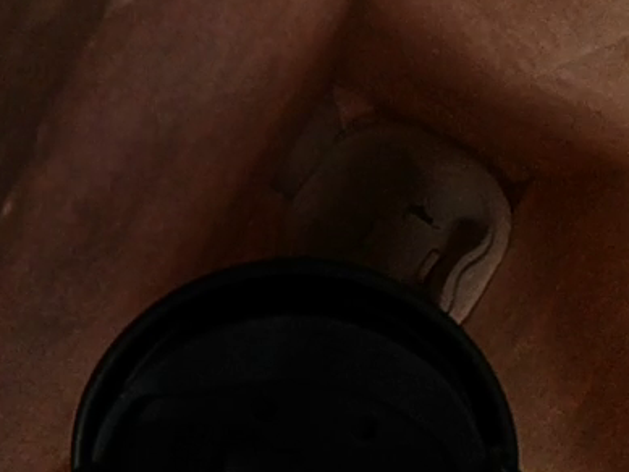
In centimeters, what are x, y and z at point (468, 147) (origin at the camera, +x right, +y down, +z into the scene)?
(7.8, -4.4, 27.4)

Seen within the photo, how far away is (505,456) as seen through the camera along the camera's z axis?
0.305 ft

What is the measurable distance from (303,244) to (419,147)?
0.08m

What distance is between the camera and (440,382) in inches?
3.55

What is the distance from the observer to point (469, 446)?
0.09 meters

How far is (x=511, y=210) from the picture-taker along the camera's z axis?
0.909ft

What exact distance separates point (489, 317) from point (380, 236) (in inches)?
2.64

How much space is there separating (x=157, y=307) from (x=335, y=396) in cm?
3.4

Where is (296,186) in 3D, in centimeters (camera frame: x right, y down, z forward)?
(-0.9, -2.5, 28.2)

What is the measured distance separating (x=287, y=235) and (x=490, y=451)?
0.648 feet

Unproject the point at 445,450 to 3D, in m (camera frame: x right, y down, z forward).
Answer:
(0.022, 0.036, 0.087)

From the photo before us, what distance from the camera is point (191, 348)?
0.297ft

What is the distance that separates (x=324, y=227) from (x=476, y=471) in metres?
0.20

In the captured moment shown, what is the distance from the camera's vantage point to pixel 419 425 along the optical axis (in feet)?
0.29

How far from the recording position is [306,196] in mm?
281

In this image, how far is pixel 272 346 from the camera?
0.09 metres

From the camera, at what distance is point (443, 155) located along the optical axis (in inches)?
10.86
